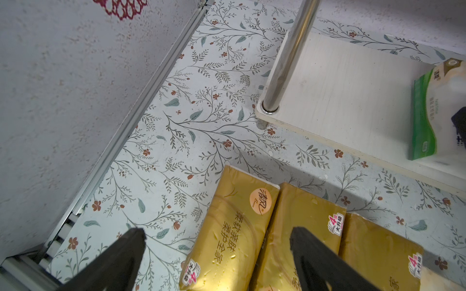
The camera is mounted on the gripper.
the outermost gold pack @ (x=220, y=260) sideways correction: 0.001 m to the left
the end gold pack @ (x=382, y=256) sideways correction: 0.186 m to the right
the end gold pack @ (x=382, y=256) approach depth from fingertips: 0.051 m
approach-axis distance from the fingertips to the outermost gold pack @ (x=220, y=260): 0.052 m
